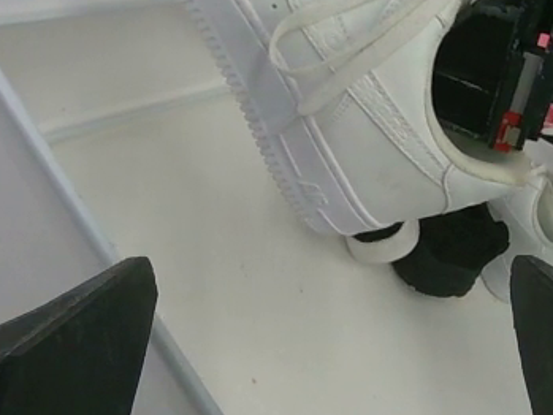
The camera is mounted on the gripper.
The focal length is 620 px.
Q: Distance between the point at (149, 273) and the point at (246, 38) please
Measure in inches. Format: JSON
A: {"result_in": 5.7}
Q: In this picture, how far from the camera is the point at (171, 179) (inches)? Format: JSON
A: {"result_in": 22.9}
Q: depth from camera for the point at (235, 51)
Measure in inches. Format: JSON
A: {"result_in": 10.8}
